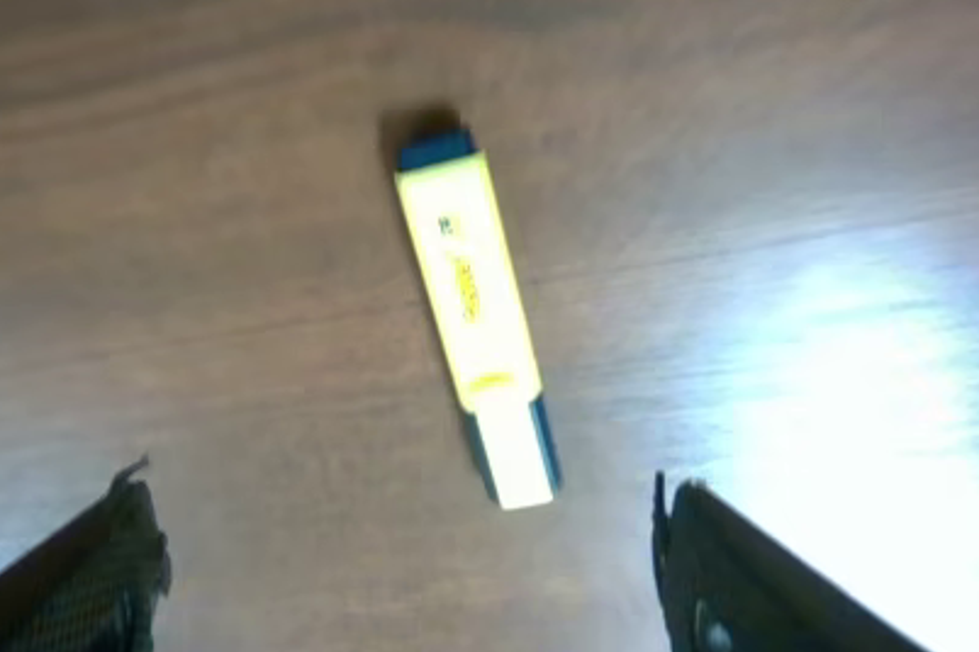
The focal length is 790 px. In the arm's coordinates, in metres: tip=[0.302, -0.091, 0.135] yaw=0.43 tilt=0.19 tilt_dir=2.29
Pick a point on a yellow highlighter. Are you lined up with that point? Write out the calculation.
Yellow highlighter: pixel (446, 178)
Going straight down, the gripper lands at: (442, 241)
Gap right in the image: about 0.000 m
Gap up in the image: about 0.017 m
Image right, in the arm's axes = (cos(yaw), sin(yaw)) = (cos(0.43), sin(0.43)) = (0.909, 0.417)
Image up, in the arm's axes = (-sin(yaw), cos(yaw)) = (-0.417, 0.909)
Move = gap right * image right + gap up * image up = 0.000 * (0.909, 0.417) + 0.017 * (-0.417, 0.909) = (-0.007, 0.015) m
Target = tip + move = (0.302, -0.091) + (-0.007, 0.015) = (0.295, -0.076) m
Length of the move = sqrt((-0.007)^2 + 0.015^2) = 0.017 m
Lined up (within 0.02 m)? 0.017 < 0.02, so yes
